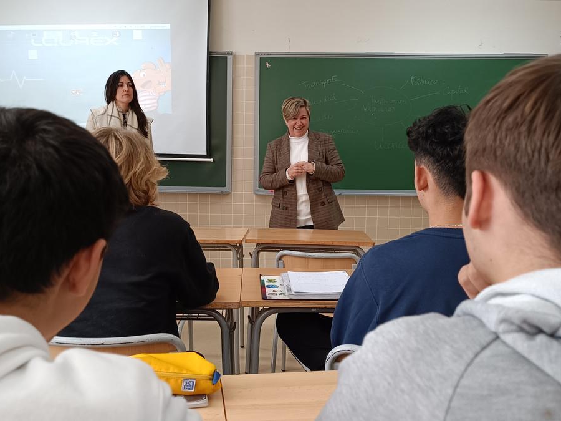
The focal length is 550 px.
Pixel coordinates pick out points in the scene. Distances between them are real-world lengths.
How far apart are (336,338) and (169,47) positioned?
13.3 feet

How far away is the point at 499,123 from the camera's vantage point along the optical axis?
0.71 metres

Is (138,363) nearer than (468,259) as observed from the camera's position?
Yes

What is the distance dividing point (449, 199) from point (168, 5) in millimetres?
4164

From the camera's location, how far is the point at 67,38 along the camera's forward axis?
16.8 feet

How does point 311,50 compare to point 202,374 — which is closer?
point 202,374

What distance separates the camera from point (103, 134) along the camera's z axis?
2.12 m

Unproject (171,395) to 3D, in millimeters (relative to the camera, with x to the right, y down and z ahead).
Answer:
(-135, 228, 676)

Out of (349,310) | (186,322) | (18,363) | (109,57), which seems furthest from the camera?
(109,57)

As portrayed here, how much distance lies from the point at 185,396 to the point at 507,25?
5152mm

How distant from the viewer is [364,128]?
17.6ft

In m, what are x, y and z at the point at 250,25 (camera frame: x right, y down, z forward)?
(-0.28, -1.74, 5.18)

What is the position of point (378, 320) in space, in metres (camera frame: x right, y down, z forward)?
(0.27, 0.30, 1.52)

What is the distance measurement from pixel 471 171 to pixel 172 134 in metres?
4.71

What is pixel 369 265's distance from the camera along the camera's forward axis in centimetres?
154

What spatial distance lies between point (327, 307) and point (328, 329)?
27cm

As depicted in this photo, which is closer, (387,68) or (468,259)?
(468,259)

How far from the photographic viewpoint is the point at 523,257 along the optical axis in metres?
0.70

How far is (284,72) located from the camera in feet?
17.2

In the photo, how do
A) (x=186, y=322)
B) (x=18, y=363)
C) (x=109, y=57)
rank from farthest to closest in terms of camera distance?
(x=109, y=57) > (x=186, y=322) > (x=18, y=363)

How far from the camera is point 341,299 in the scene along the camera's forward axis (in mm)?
1654

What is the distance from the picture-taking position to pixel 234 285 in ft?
8.37

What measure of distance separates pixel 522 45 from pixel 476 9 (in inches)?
22.3
